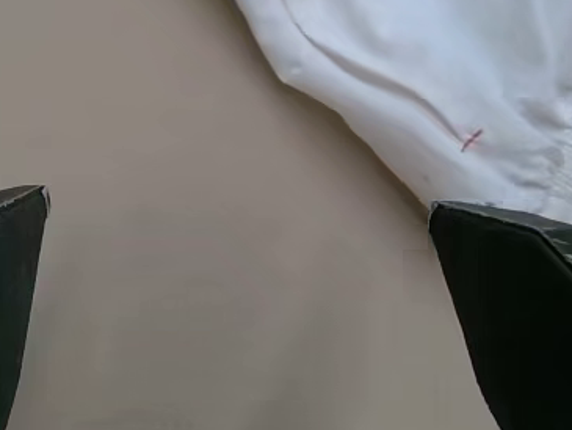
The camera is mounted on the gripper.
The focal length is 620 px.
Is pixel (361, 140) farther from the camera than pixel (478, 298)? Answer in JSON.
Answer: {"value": true}
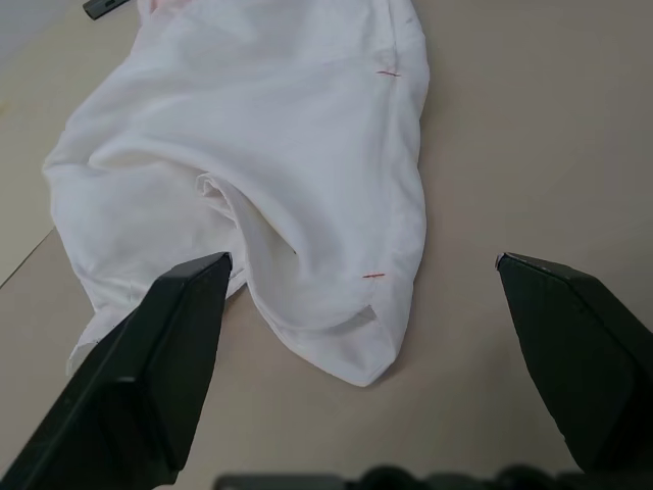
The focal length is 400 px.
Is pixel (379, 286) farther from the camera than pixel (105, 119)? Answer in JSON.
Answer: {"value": false}
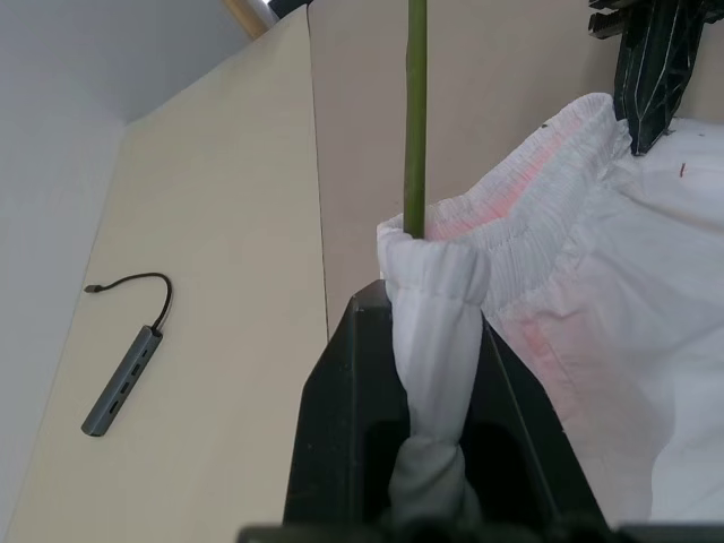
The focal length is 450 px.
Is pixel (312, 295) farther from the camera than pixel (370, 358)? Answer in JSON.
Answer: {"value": true}
